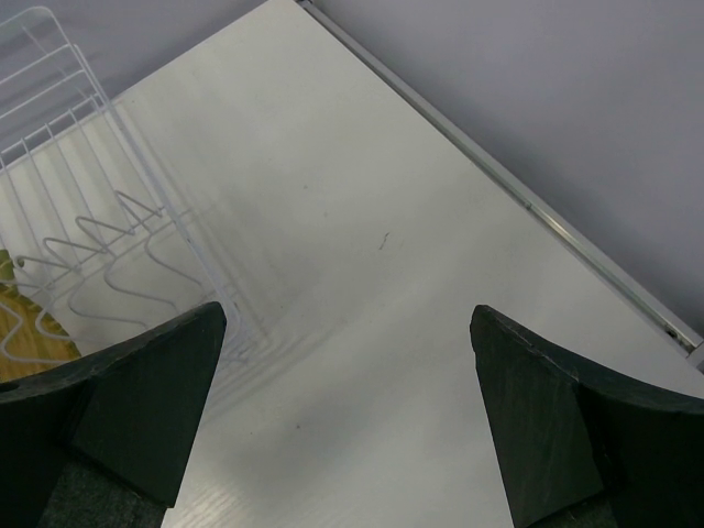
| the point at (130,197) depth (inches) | 17.1 |
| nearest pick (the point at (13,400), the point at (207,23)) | point at (13,400) |
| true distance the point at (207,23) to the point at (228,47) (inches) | 1.4 |
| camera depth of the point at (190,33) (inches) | 20.1 |
